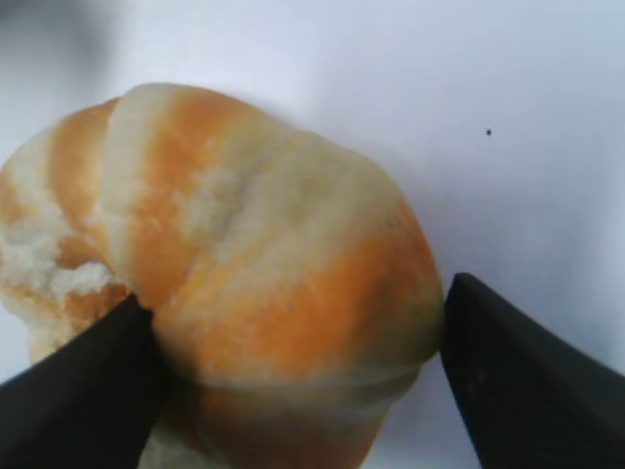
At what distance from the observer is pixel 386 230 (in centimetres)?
9.7

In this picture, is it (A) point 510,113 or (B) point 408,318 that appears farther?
(A) point 510,113

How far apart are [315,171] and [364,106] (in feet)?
0.134

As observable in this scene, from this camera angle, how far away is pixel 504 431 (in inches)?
3.50

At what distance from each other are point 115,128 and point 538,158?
0.350 feet

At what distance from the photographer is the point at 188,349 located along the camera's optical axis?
87 mm

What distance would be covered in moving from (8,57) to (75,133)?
0.162 ft

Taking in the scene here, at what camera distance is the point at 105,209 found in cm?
8.8

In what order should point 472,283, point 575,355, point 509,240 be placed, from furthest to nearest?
point 509,240 > point 472,283 > point 575,355

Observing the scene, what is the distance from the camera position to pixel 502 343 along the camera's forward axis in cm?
8.9

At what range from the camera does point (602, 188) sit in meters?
0.133

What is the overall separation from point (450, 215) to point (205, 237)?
2.96 inches

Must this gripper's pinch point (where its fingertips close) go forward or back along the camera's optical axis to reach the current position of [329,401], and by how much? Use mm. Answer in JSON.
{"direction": "back", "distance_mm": 31}

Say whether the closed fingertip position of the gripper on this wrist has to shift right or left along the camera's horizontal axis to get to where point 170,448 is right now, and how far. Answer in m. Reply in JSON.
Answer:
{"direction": "left", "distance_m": 0.029}

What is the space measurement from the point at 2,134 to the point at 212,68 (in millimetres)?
59

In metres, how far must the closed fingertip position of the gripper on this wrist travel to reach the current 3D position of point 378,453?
0.057

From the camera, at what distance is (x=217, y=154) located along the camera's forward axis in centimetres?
9.1

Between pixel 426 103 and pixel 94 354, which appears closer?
pixel 94 354

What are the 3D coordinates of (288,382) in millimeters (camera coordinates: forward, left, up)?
(86, 5, -30)

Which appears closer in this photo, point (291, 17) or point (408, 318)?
point (408, 318)

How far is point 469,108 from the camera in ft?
0.423

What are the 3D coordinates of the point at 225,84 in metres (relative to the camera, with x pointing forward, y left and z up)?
(0.128, 0.024, 0.035)

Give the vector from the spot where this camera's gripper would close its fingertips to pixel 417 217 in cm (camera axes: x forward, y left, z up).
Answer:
(1.3, -3.0, 2.5)

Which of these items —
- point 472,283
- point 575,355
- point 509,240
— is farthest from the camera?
point 509,240

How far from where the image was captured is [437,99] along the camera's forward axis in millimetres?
129

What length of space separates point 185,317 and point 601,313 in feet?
0.390

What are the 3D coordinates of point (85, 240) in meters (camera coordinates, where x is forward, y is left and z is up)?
(0.094, 0.045, -0.005)
